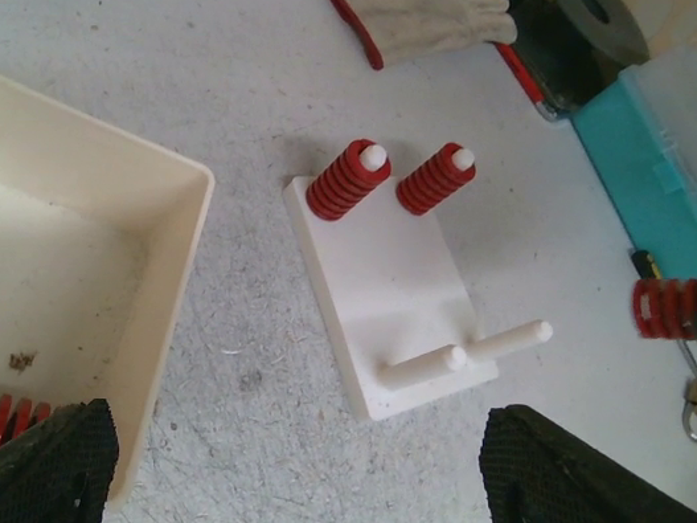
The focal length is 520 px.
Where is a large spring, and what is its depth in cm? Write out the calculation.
Pixel: (667, 306)
Edge pixels: (673, 280), (673, 338)
Span in the image = 338 - 280 = 58 px
Physical span ~ 2.5 cm
Depth = focal length * physical span / span in the image = 520 * 2.5 / 58 = 22.4 cm
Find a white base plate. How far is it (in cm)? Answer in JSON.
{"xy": [385, 277], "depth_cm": 34.1}
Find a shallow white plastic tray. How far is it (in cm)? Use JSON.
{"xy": [35, 231], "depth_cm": 25.4}
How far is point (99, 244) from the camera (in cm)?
26.8
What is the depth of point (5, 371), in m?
0.223
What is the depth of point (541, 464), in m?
0.073
